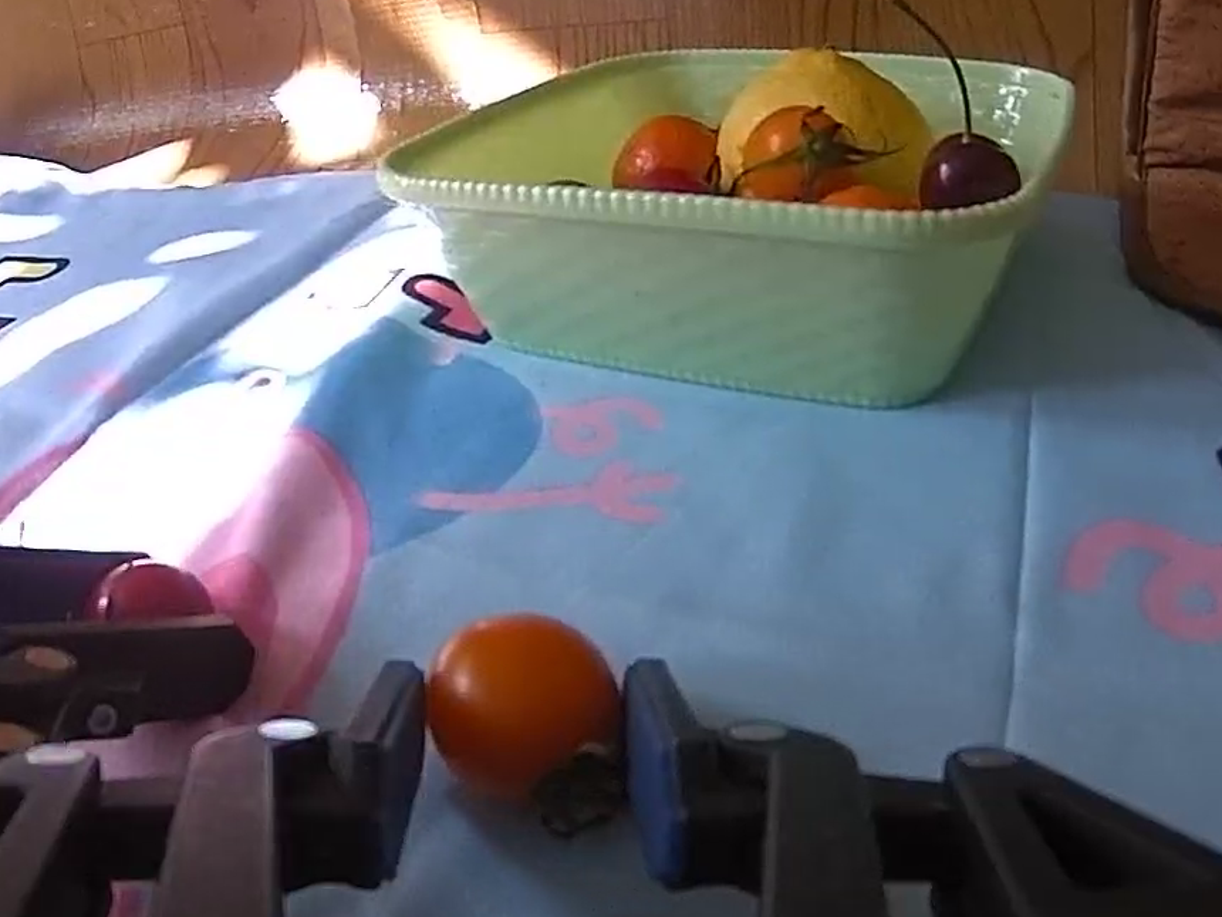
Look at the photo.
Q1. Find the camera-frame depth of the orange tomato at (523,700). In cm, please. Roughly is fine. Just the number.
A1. 13

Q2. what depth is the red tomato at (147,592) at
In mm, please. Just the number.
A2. 182

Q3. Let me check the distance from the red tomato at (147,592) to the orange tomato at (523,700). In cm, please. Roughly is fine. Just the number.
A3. 8

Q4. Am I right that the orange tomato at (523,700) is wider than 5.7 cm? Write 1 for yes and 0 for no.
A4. 0

